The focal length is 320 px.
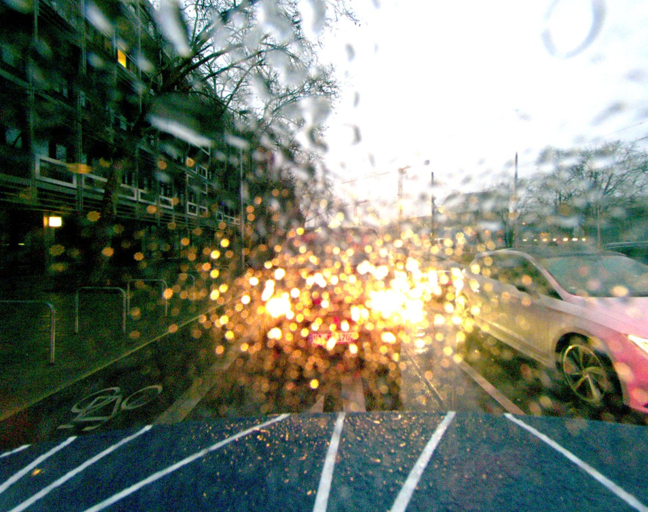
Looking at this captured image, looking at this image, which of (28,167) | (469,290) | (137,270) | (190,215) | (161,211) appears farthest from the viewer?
(190,215)

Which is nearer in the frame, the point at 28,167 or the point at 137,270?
the point at 28,167

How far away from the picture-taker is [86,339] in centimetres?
632

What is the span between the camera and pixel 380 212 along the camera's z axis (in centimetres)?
6718

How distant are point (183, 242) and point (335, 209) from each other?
34448mm

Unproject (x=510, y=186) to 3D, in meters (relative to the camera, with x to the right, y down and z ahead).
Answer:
(41.55, -15.47, 68.75)

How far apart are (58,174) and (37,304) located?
10.5m

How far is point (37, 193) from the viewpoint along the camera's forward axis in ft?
48.1

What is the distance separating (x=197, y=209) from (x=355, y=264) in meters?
29.3

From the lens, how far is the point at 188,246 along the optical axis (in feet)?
106

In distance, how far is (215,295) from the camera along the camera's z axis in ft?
39.4

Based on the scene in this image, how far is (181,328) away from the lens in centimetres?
720

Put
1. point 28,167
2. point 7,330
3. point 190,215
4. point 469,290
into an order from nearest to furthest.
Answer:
point 469,290 < point 7,330 < point 28,167 < point 190,215

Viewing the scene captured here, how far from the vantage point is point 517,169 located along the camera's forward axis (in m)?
16.8

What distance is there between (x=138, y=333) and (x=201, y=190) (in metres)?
28.0

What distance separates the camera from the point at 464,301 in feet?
17.2

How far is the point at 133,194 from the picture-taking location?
76.2 ft

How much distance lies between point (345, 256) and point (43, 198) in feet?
57.4

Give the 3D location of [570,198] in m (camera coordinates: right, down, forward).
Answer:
(43.09, -10.03, 53.52)

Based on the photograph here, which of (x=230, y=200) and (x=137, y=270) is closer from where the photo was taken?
(x=137, y=270)

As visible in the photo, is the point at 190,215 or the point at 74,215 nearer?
the point at 74,215

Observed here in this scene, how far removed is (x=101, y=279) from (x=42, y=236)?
8.00 metres

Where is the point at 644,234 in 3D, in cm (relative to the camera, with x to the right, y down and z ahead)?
(4399, -298, 4143)
